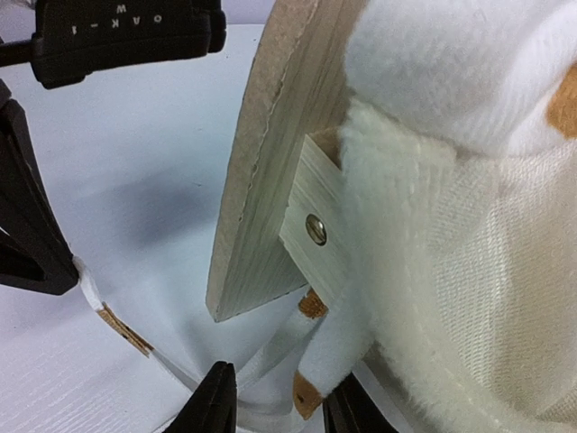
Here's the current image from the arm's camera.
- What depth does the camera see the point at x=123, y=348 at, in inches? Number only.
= 5.3
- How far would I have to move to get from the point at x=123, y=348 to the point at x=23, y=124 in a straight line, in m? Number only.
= 0.115
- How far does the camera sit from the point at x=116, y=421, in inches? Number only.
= 4.3
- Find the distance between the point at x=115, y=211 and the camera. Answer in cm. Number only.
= 18.8
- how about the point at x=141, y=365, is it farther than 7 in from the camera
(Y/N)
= N.
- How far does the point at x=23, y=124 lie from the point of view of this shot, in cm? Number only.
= 8.5
